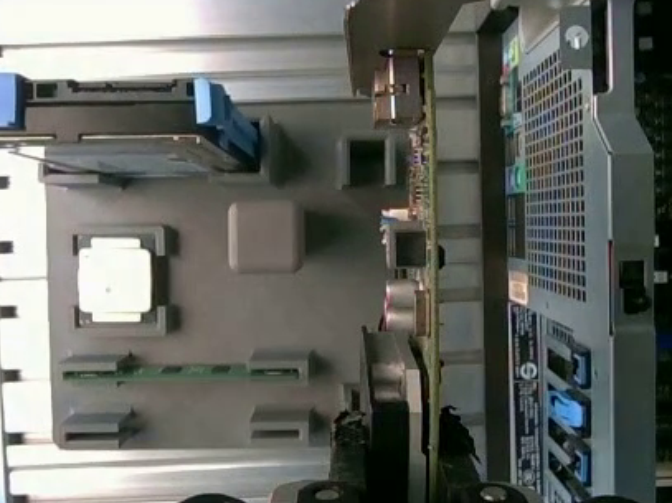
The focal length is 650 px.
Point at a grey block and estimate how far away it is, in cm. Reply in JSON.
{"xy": [265, 230], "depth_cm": 25.8}
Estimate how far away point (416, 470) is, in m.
0.133
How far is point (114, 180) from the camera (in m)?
0.376
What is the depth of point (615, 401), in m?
0.241
